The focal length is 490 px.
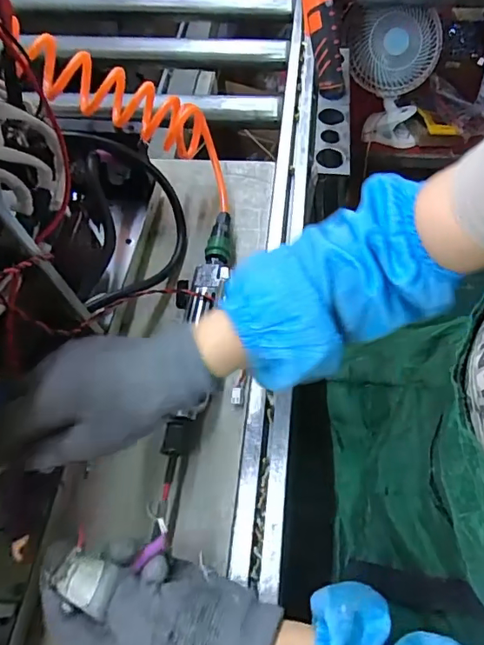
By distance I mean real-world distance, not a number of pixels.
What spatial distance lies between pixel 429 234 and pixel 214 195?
0.340 metres

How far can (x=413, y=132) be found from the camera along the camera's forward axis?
3.445 feet

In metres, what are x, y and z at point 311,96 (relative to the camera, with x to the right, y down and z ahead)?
(0.102, -0.330, 0.667)

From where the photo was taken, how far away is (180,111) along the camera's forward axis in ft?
1.697

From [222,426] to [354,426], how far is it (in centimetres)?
18.0

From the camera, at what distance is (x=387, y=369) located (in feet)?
1.743

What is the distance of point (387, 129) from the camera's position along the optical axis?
3.531ft

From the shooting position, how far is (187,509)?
0.445m

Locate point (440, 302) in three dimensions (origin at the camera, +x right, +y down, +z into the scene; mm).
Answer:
(158, -16, 366)

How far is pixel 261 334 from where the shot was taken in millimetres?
356

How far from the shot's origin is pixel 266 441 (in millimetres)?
474

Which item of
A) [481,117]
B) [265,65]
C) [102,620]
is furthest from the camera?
[481,117]

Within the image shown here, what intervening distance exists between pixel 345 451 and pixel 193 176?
0.381 metres

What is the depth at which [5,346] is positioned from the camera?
1.528ft

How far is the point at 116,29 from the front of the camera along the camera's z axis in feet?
2.985

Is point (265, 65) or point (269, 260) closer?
point (269, 260)

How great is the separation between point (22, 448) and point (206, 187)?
1.228 feet

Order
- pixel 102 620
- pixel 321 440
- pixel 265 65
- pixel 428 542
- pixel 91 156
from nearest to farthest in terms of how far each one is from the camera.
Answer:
pixel 102 620, pixel 428 542, pixel 91 156, pixel 321 440, pixel 265 65

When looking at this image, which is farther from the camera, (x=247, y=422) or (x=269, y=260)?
(x=247, y=422)

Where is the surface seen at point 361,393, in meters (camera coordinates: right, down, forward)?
(0.142, 0.078, 0.566)

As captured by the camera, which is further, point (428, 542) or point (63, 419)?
point (428, 542)

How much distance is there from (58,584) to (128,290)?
24.8cm

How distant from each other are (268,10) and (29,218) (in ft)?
2.266
